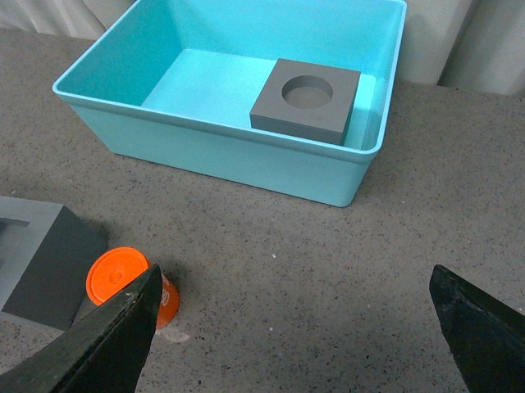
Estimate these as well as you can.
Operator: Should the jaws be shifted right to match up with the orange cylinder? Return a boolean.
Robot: false
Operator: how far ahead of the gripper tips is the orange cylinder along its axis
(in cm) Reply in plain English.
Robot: In the pointing direction, the distance still to close between the jaws and the orange cylinder is 10.8 centimeters.
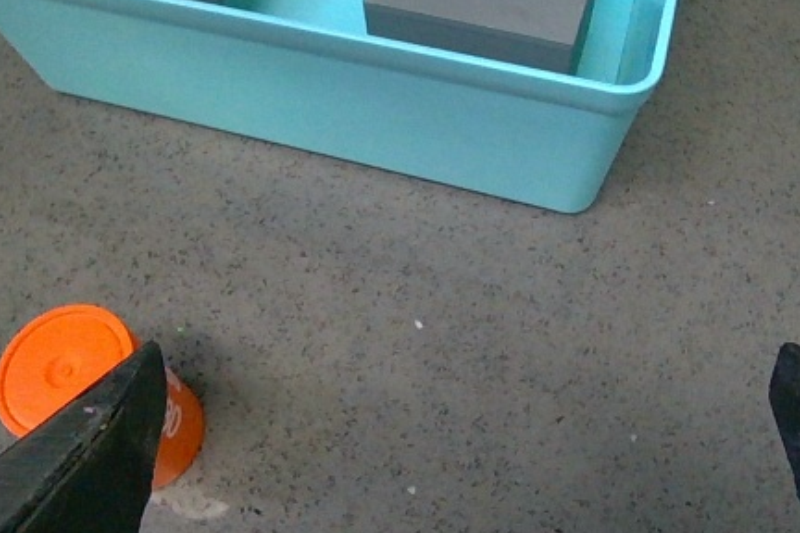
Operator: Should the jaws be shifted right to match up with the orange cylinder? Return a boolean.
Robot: false
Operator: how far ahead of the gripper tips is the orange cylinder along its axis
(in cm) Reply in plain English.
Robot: In the pointing direction, the distance still to close between the jaws and the orange cylinder is 10.5 centimeters.
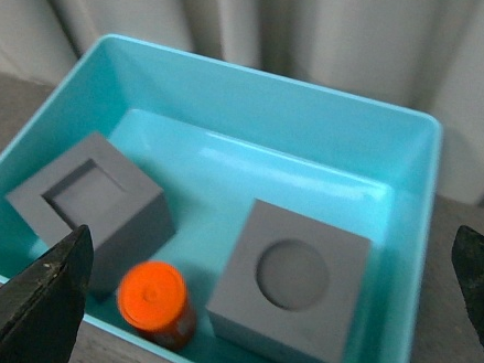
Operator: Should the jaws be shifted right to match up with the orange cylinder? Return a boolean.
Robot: false
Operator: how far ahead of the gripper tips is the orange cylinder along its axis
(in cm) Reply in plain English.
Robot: In the pointing direction, the distance still to close between the jaws and the orange cylinder is 11.9 centimeters.
